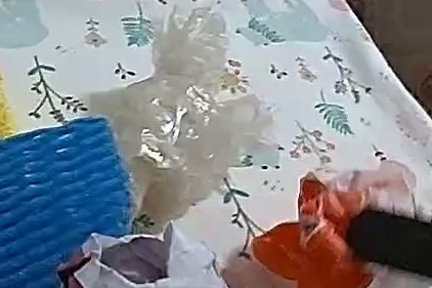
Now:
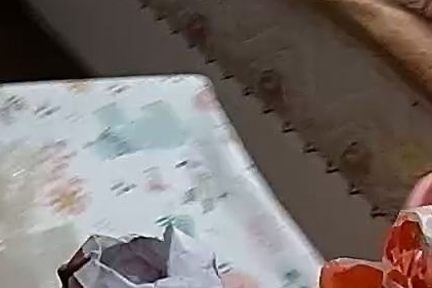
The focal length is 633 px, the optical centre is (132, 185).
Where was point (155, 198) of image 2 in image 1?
[308, 85]
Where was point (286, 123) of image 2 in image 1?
hidden
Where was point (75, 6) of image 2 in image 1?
out of view
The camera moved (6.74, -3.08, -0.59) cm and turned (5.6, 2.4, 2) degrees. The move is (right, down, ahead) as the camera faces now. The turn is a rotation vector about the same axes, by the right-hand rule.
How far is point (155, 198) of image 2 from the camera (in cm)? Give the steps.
Match in image 1: (308, 85)
Lens distortion: too large to triangulate
Estimated depth ≈ 34.1 cm
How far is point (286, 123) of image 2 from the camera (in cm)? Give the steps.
Match in image 1: hidden, so can't triangulate
Estimated depth ≈ 80.3 cm
